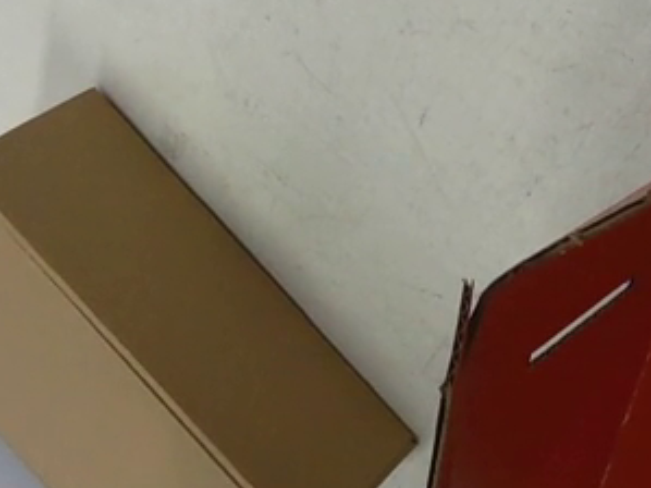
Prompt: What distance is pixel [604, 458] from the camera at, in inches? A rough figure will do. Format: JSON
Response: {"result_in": 7}

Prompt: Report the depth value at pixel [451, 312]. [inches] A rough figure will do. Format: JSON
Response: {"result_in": 11}

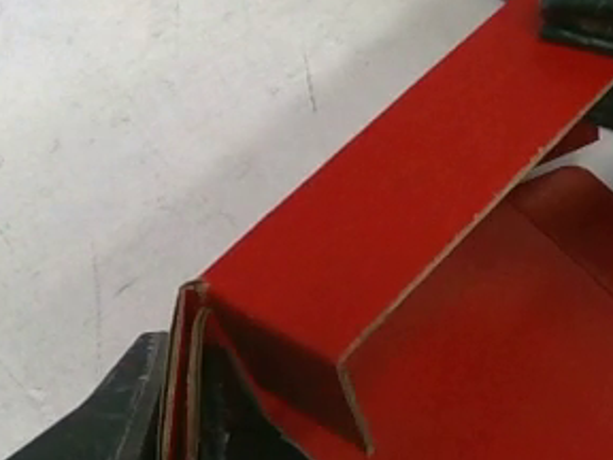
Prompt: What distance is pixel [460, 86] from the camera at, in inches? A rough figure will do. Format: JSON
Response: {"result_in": 6}

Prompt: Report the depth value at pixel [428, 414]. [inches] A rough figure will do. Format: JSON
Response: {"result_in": 8}

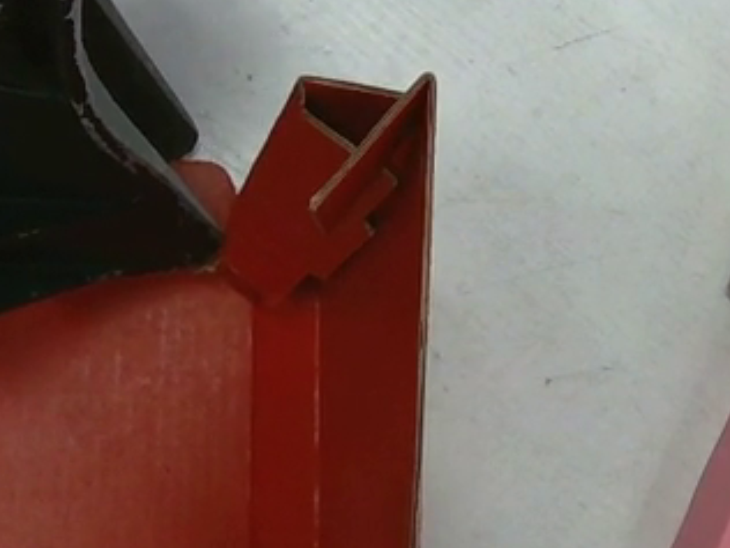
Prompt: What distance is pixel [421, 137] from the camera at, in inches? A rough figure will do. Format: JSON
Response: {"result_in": 6}

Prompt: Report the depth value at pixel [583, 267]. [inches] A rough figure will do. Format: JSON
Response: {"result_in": 10}

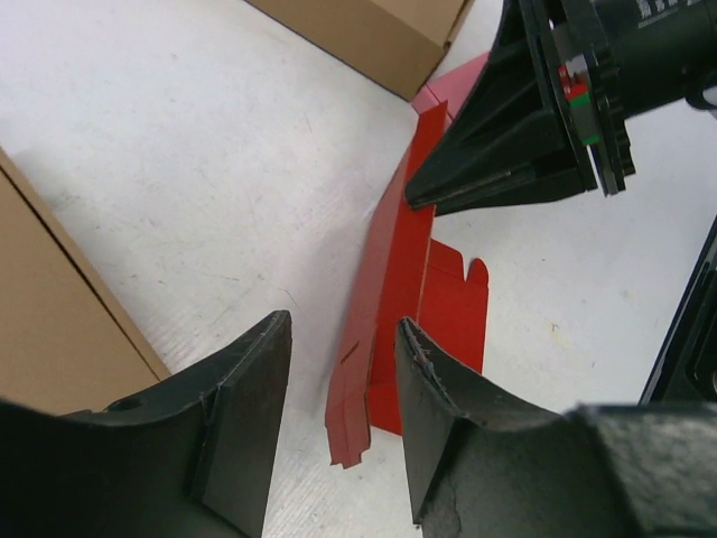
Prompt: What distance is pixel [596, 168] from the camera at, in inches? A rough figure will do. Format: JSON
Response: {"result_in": 9}

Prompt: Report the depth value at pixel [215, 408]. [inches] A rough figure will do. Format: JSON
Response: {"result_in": 3}

